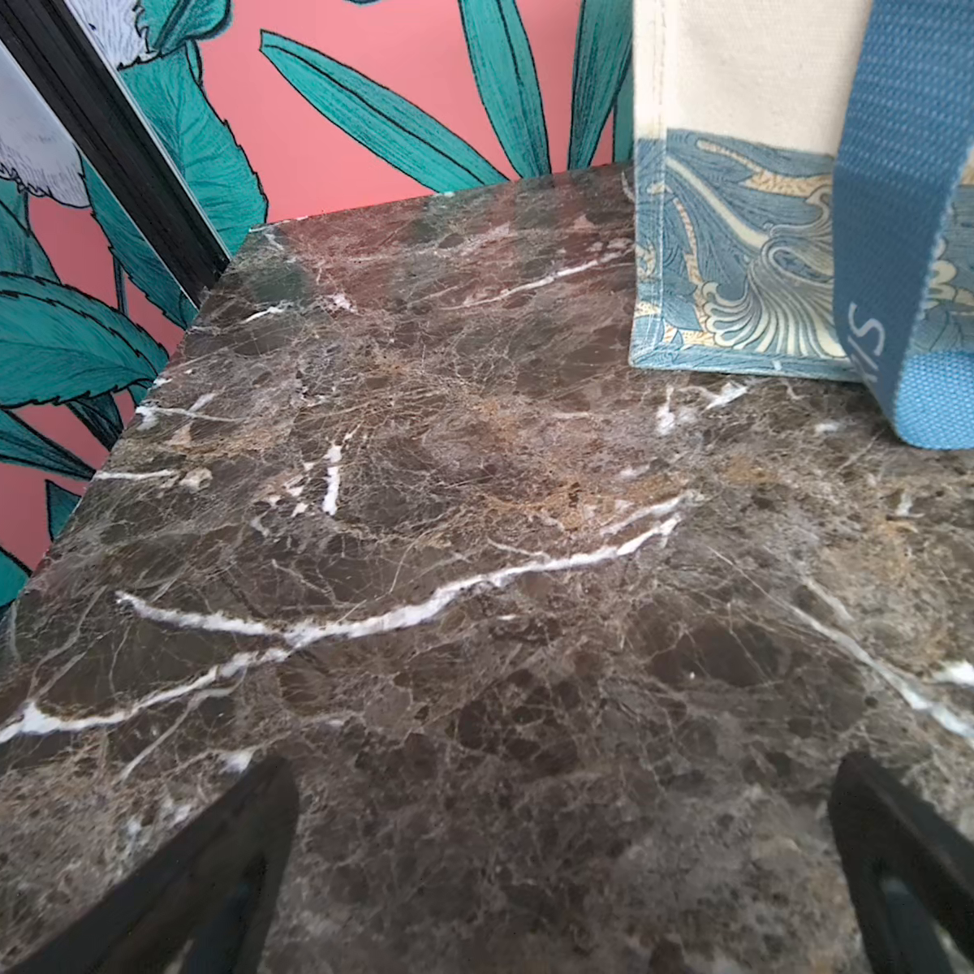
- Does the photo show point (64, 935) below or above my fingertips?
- below
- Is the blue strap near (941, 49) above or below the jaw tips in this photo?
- above
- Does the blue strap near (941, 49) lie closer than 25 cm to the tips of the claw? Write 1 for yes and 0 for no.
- 1
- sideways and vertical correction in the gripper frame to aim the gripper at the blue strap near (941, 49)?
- right 9.5 cm, then up 11.5 cm
